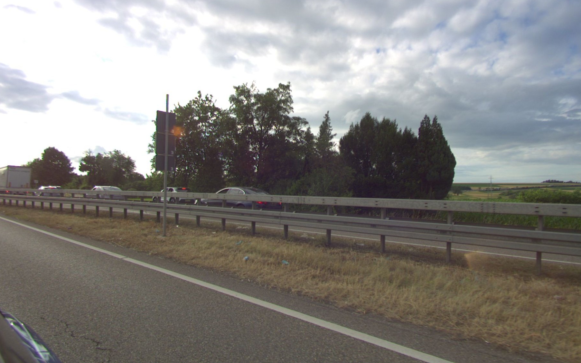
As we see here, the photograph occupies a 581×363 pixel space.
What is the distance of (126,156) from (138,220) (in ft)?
120

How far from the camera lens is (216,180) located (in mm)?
31862

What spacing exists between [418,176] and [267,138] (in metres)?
12.2

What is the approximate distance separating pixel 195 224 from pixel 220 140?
1799cm

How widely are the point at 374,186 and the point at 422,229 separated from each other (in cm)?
2082

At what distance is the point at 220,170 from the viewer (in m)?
31.0

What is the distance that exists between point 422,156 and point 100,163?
41.4 meters

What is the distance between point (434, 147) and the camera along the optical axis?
24.0 meters

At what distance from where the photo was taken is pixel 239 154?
85.2 ft

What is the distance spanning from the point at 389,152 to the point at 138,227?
19.9m

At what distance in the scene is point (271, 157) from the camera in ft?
83.8

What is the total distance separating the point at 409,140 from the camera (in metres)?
25.9

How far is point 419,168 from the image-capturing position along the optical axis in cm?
2451

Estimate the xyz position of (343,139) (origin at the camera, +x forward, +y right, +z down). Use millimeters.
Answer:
(28013, 4592, -3584)

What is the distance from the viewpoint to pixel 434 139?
24.5m

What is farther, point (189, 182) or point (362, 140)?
point (189, 182)

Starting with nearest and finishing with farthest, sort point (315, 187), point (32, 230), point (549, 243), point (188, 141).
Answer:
point (549, 243)
point (32, 230)
point (315, 187)
point (188, 141)

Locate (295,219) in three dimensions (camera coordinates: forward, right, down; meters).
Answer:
(7.87, 0.13, 0.91)

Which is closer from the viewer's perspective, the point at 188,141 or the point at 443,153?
the point at 443,153

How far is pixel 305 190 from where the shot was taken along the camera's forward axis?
23.5m

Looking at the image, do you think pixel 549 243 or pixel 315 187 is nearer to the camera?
pixel 549 243

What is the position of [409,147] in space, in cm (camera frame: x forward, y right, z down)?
(2545, 938, -258)

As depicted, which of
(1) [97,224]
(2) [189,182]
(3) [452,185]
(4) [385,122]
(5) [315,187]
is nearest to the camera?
(1) [97,224]
